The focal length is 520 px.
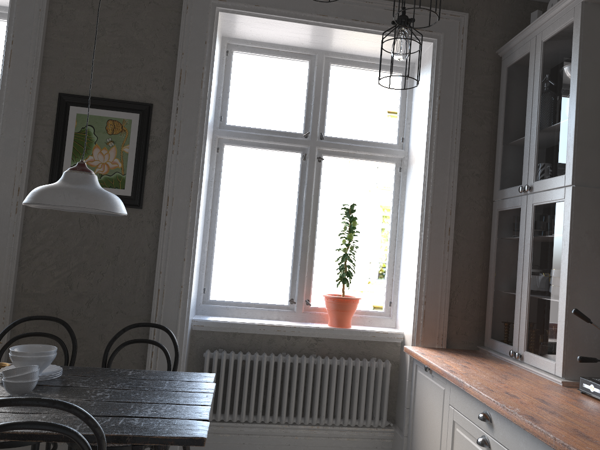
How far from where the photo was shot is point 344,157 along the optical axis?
3598 millimetres

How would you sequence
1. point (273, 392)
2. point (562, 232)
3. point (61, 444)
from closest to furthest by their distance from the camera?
point (562, 232), point (61, 444), point (273, 392)

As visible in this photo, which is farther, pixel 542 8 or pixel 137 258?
pixel 542 8

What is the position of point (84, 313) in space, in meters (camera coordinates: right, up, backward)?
(-1.35, -0.50, -2.93)

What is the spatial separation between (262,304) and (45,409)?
67.8 inches

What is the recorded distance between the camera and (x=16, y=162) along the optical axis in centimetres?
289

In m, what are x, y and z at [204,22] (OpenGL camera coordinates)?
(-0.70, 1.20, -3.08)

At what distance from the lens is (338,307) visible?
331cm

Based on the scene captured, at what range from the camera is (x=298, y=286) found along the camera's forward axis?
3.48 metres

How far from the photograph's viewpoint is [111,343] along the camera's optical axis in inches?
108

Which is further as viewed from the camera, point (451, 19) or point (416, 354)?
point (451, 19)

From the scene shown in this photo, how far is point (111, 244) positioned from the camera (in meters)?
2.97

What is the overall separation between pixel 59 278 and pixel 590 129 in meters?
2.90

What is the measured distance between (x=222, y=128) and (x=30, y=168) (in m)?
1.17

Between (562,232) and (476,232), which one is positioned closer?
(562,232)

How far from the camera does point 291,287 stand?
11.5 ft

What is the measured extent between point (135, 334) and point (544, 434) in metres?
2.21

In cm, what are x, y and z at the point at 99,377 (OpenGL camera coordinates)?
(-100, -69, -234)

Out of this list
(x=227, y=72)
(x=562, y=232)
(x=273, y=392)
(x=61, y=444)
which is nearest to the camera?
(x=562, y=232)

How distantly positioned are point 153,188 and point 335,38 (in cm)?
150

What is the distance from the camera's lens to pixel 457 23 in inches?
130

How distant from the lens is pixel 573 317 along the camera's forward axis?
7.94ft

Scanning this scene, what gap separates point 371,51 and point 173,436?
274 centimetres
